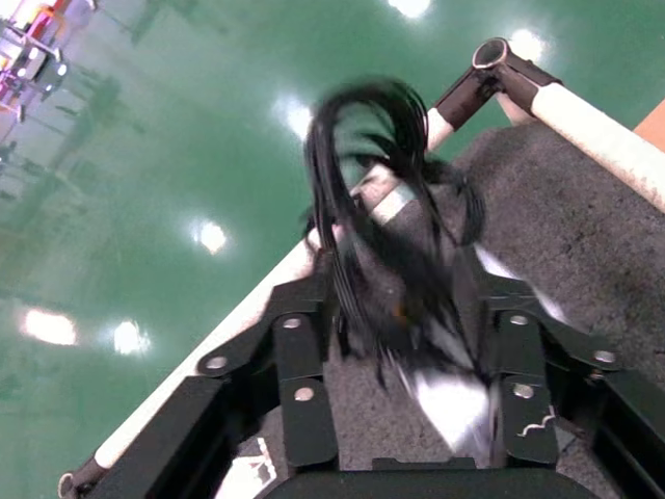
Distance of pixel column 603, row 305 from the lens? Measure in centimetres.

31.9 cm

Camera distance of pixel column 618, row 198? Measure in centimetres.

33.6 cm

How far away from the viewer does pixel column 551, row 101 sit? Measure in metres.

0.321 m

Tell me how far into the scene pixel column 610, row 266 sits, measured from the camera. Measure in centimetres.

32.3 cm

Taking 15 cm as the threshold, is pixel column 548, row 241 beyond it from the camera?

yes

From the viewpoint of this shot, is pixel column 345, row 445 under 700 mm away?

yes

